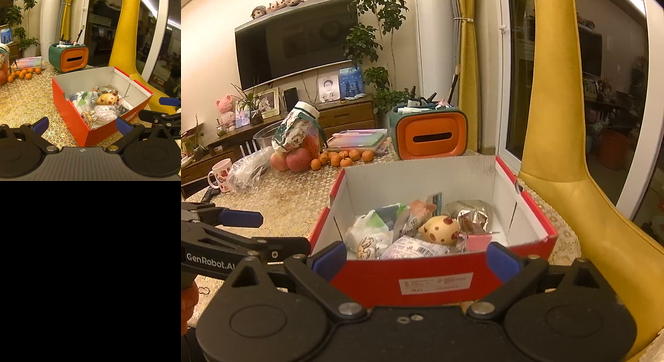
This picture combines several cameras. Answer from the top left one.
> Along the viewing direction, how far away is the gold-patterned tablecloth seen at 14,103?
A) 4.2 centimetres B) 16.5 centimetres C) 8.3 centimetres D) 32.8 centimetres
D) 32.8 centimetres
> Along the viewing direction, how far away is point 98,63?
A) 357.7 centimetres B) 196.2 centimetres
B) 196.2 centimetres
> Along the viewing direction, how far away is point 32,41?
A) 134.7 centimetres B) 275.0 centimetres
A) 134.7 centimetres
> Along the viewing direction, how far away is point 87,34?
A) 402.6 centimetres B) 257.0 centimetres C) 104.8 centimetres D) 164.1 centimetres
D) 164.1 centimetres
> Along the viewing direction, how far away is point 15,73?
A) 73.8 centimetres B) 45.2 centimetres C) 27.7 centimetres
B) 45.2 centimetres
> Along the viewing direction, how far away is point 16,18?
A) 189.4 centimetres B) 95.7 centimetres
B) 95.7 centimetres
